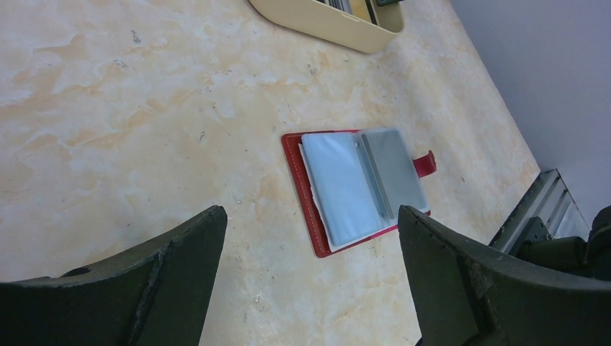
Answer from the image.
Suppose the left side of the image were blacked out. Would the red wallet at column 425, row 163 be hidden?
no
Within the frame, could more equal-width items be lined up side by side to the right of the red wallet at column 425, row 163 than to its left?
no
